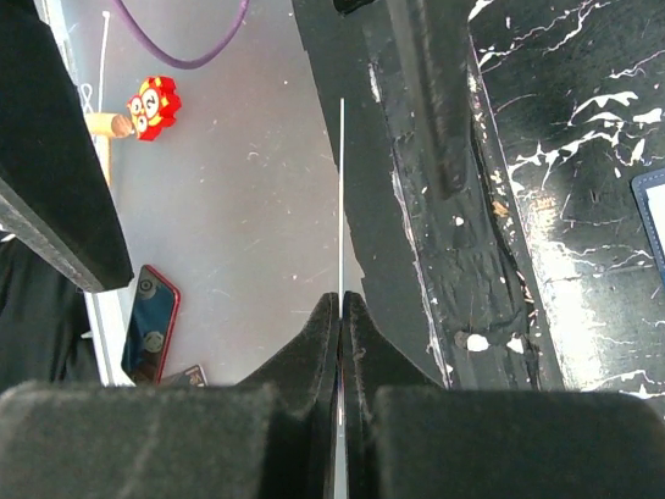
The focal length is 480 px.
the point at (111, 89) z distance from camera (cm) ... 60.5
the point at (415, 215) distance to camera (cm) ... 37.2
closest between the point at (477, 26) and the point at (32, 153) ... point at (32, 153)
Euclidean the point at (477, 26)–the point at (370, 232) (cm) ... 17.3
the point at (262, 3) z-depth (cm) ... 44.2
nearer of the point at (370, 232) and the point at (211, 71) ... point at (370, 232)
